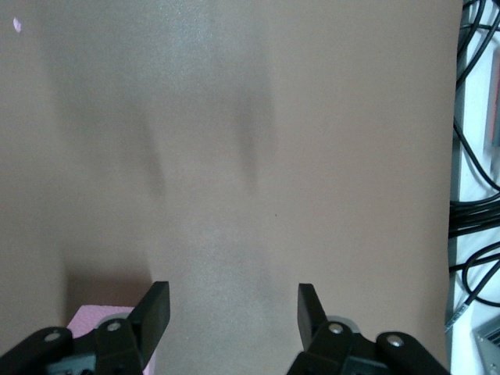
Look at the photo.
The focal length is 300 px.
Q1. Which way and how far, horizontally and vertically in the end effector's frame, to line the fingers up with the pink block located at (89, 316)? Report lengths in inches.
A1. It's 4.4 in left and 1.4 in down.

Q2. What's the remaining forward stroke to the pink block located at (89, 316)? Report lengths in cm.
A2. I'd say 5.6 cm.

